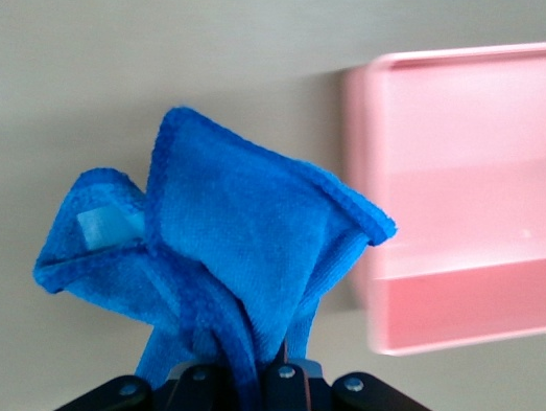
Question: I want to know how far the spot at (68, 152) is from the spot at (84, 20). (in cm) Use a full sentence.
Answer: From the spot at (68, 152) to the spot at (84, 20) it is 10.8 centimetres.

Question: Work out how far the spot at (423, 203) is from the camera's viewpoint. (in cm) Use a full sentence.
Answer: From the viewpoint of this photo, the spot at (423, 203) is 39.4 centimetres away.

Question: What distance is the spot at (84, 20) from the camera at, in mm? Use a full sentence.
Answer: In this image, the depth of the spot at (84, 20) is roughly 313 millimetres.

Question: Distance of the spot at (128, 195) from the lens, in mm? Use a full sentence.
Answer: Seen from the camera, the spot at (128, 195) lies at a depth of 144 millimetres.

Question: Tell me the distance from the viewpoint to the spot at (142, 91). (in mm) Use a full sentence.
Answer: The range from the camera to the spot at (142, 91) is 335 millimetres.

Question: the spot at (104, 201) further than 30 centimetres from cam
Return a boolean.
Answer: False

